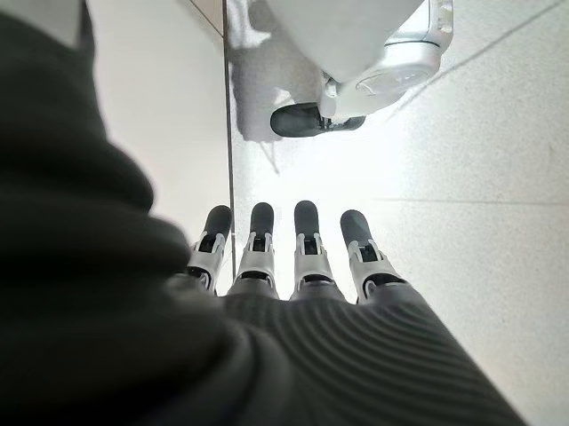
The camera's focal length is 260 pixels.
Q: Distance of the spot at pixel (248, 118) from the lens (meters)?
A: 0.536m
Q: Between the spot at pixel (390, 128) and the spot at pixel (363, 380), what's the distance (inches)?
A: 21.2in
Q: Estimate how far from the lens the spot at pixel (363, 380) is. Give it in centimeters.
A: 5.1cm
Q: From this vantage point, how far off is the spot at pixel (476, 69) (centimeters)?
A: 45.2cm
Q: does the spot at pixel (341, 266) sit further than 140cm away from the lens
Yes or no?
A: no
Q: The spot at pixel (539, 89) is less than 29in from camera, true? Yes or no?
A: yes
